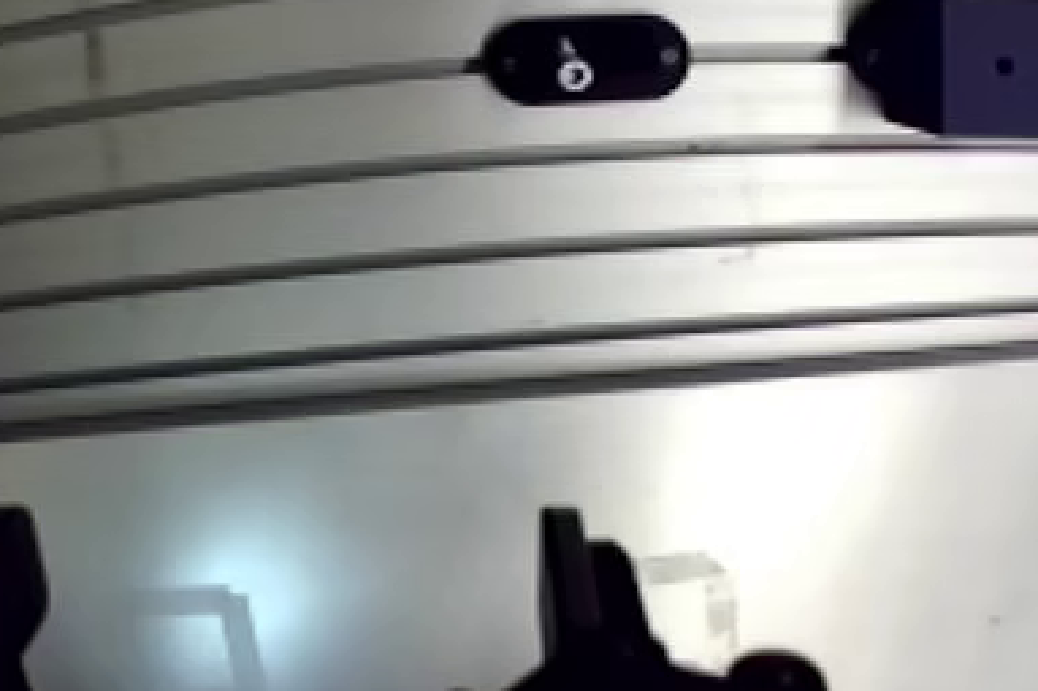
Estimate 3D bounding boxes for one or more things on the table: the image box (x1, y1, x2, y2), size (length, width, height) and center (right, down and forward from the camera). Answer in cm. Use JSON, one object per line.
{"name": "black oval plate", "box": [480, 14, 691, 106], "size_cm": [10.5, 4.4, 4.3], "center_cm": [3.6, -14.5, 50.6]}

